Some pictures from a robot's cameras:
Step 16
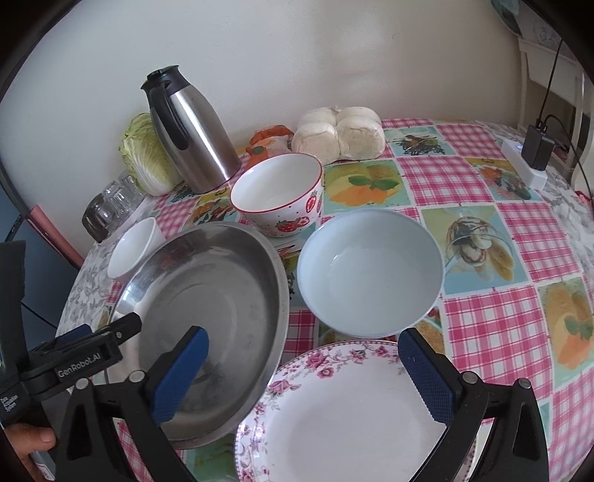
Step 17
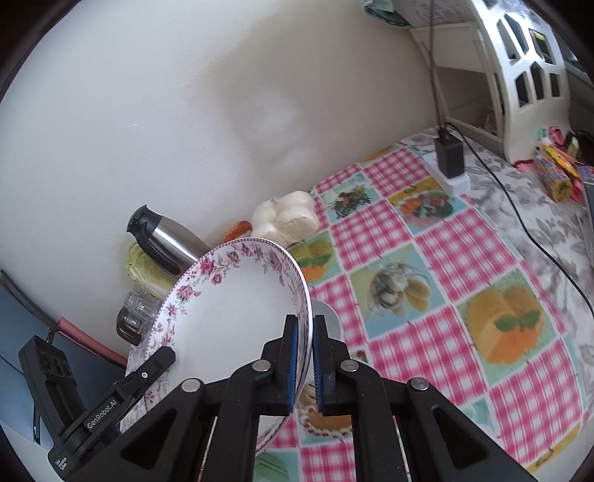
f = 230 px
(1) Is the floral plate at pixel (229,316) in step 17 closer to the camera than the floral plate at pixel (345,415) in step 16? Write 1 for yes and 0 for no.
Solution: 0
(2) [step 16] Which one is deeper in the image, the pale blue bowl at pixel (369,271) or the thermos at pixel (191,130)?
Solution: thermos
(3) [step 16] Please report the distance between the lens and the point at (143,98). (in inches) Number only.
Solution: 15.1
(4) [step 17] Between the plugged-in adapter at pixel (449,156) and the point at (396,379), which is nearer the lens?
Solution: point at (396,379)
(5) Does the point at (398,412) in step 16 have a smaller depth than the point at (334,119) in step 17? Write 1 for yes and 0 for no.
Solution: 1
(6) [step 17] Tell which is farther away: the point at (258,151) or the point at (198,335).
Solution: point at (258,151)
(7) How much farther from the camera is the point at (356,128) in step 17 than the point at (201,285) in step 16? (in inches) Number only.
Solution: 10.7
